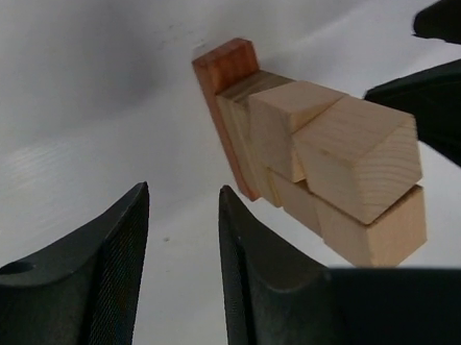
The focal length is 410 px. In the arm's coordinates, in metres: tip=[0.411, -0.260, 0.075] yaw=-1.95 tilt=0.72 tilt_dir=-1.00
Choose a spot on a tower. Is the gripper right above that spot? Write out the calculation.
Tower: at (314, 149)
Spot straight below the gripper: (128, 139)
Gap right in the image ~ 0.043 m
Gap up in the image ~ 0.016 m, after correcting for the viewing angle (in raw pixels, the point is below the landing spot)
Image right, in the arm's axes = (cos(yaw), sin(yaw)) = (cos(-1.95), sin(-1.95)) = (-0.370, -0.929)
Image up, in the arm's axes = (-sin(yaw), cos(yaw)) = (0.929, -0.370)
Move = gap right * image right + gap up * image up = 0.043 * (-0.370, -0.929) + 0.016 * (0.929, -0.370) = (-0.001, -0.046) m
Goal = tip + move = (0.411, -0.260) + (-0.001, -0.046) = (0.410, -0.306) m
Length of the move = sqrt((-0.001)**2 + (-0.046)**2) = 0.046 m
Lined up (within 0.02 m)? 0.046 >= 0.02, so no
